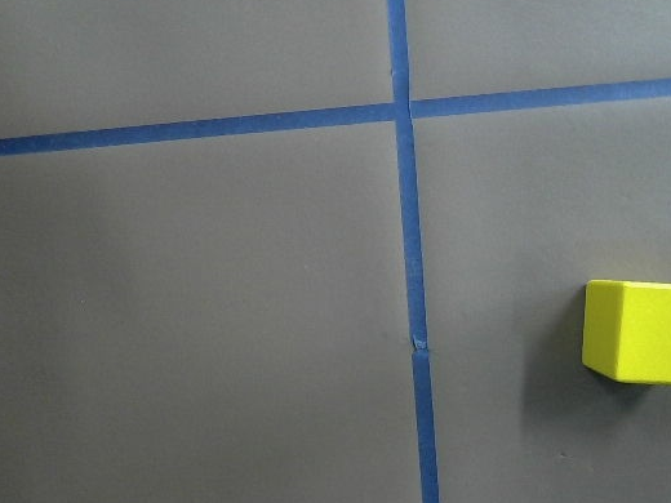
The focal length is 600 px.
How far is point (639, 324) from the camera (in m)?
0.290
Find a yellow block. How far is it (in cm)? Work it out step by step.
Pixel: (650, 333)
Edge pixels: (649, 382), (655, 284)
Size in pixels = sqrt((655 - 649)**2 + (382 - 284)**2) = 98 px
Real size ~ 4.7 cm
Depth = focal length * real size / size in pixels = 600 * 4.7 / 98 = 28.8 cm
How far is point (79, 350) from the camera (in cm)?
35.5
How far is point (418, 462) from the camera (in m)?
0.349
